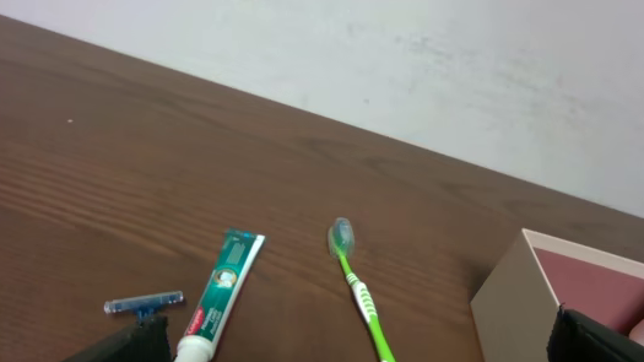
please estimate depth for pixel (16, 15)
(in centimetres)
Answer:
61.1 centimetres
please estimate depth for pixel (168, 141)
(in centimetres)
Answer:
45.1 centimetres
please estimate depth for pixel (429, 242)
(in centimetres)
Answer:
41.6 centimetres
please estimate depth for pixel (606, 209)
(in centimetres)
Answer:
62.0 centimetres
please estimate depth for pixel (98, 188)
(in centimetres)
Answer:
36.0 centimetres
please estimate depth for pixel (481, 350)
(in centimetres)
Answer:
31.1 centimetres
